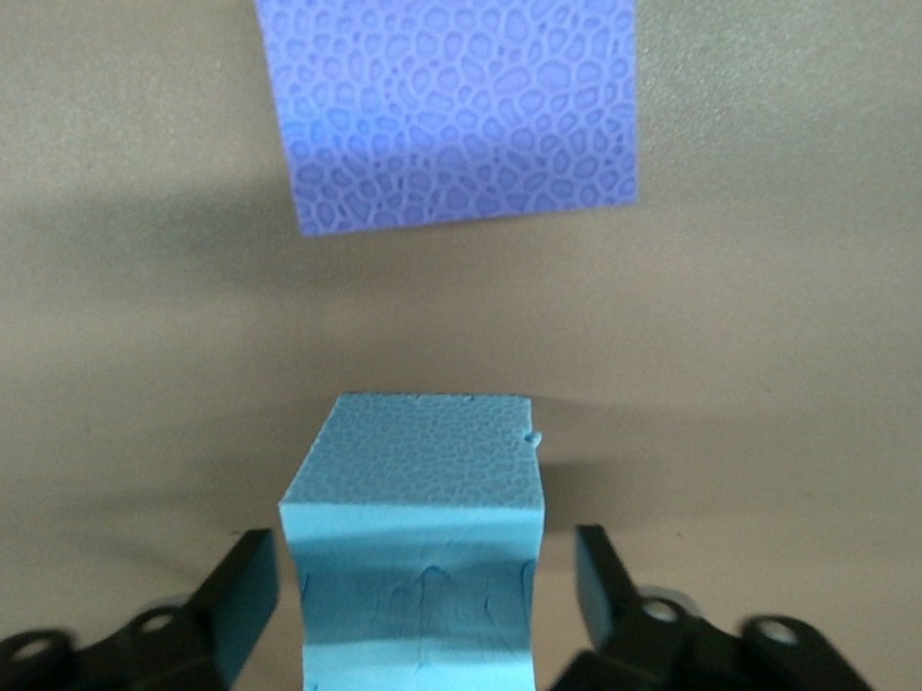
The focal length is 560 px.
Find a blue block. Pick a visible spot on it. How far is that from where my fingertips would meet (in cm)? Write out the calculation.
Where the fingertips would meet: pixel (427, 550), depth ≈ 16.4 cm
Blue block: pixel (414, 500), depth ≈ 12.4 cm
Forward = object depth - fingertip depth = 12.4 - 16.4 = -4.0 cm
Right of the fingertips ≈ 0.0 cm
Down from the fingertips ≈ -2.6 cm
Total distance = √(forward² + right² + down²) = √((-4.0)² + 0.0² + (-2.6)²) = 4.8 cm
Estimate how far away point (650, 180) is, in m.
0.144
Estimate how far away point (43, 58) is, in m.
0.140
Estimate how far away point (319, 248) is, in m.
0.154
